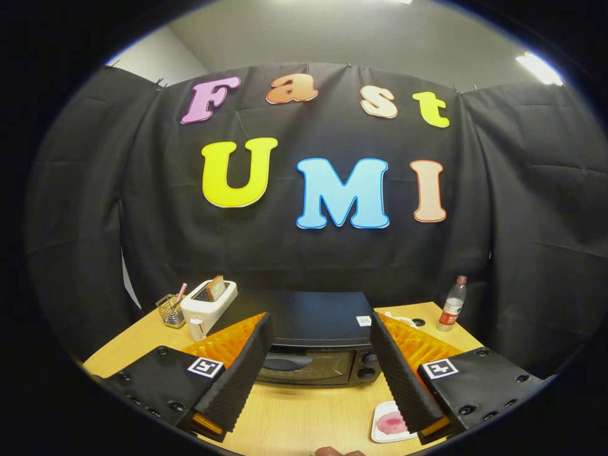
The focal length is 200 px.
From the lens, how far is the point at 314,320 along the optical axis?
1.209 feet

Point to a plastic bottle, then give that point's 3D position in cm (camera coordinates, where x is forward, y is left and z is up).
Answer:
[453,304], at (46.3, -45.5, -27.5)

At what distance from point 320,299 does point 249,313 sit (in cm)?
18.4

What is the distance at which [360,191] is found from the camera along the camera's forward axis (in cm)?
73.1

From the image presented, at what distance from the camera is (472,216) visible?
26.65 inches

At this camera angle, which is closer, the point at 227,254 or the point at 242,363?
the point at 242,363

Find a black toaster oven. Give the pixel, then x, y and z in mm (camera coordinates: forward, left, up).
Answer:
(313, 345), at (280, -9, -219)

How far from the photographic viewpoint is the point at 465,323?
25.84 inches

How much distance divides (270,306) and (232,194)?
50.1cm

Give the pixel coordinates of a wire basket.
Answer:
(171, 310)

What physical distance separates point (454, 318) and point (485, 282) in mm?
440

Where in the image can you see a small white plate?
[384,436]

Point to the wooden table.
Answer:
(297, 418)

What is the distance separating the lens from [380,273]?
2.456ft

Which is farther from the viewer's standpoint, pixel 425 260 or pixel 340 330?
pixel 425 260

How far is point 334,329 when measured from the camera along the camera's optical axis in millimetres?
331

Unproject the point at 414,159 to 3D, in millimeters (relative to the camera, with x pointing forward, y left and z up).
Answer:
(716, -452, 336)

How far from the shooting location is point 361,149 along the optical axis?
721 millimetres

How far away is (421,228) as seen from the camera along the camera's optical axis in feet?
2.410

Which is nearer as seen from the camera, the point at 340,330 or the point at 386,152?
the point at 340,330

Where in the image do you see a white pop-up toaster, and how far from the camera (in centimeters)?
(208, 305), 43.4 centimeters

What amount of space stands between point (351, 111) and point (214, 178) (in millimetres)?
644

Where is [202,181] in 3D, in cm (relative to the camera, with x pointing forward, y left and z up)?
(73.4, 41.4, 21.4)
